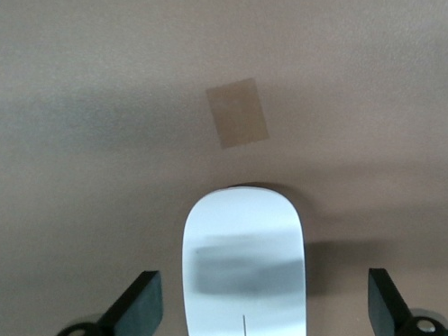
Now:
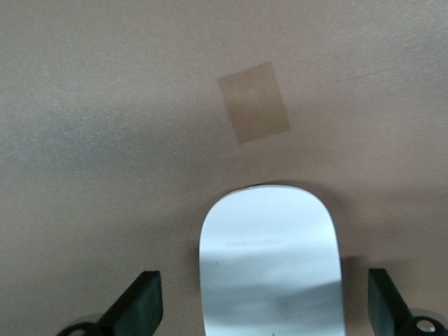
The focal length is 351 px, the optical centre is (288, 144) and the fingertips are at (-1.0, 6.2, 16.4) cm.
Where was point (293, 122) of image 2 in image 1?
[271, 131]
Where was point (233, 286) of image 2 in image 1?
[210, 271]
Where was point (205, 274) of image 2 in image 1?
[187, 261]
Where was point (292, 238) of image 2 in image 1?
[264, 233]
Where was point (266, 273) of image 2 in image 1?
[240, 263]
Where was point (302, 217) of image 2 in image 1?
[273, 216]
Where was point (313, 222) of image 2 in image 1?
[283, 220]
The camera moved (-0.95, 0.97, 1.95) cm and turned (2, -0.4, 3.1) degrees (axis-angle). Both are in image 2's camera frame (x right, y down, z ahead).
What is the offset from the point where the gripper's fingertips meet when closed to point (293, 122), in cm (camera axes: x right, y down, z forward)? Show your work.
Match in image 1: (271, 131)
Lens distortion: small
Corrected for the turn = (271, 131) rotated by (-2, 0.4, -3.1) degrees = (273, 144)
Shift in y = 144 - 122 = 22 px
Pixels from centre = 144 - 144 = 0 px
Depth = (focal length * move down - pixels from centre * move ahead) / shift = (351 * 0.97 - 0 * 1.95) / 22 = (340.47 - 0) / 22 = 340.47 / 22 = 15.5 cm
Right of the camera = (x - centre x) * depth / focal length = (293 - 288) * 15.5 / 351 = 0.2 cm
Down from the camera = (y - centre y) * depth / focal length = (122 - 144) * 15.5 / 351 = -1.0 cm
From the fingertips = (right, down, depth) - fingertips = (0.2, -1.0, 15.5) - (-1.0, 6.2, 16.4) = (1.2, -7.2, -0.9) cm
Is that point where the fingertips would close? no
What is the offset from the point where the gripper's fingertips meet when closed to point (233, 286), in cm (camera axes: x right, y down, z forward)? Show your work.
Match in image 1: (210, 271)
Lens distortion: small
Corrected for the turn = (210, 271) rotated by (-2, 0.4, -3.1) degrees = (219, 289)
Shift in x = 219 - 233 = -14 px
Pixels from centre = 219 - 288 = -69 px
Depth = (focal length * move right - pixels from centre * move ahead) / shift = (351 * (-0.95) - (-69) * 1.95) / (-14) = (-333.45 - (-134.55)) / (-14) = -198.9 / (-14) = 14.2 cm
Right of the camera = (x - centre x) * depth / focal length = (233 - 288) * 14.2 / 351 = -2.2 cm
Down from the camera = (y - centre y) * depth / focal length = (286 - 144) * 14.2 / 351 = 5.7 cm
From the fingertips = (right, down, depth) - fingertips = (-2.2, 5.7, 14.2) - (-1.0, 6.2, 16.4) = (-1.2, -0.5, -2.2) cm
Is that point where the fingertips would close? yes
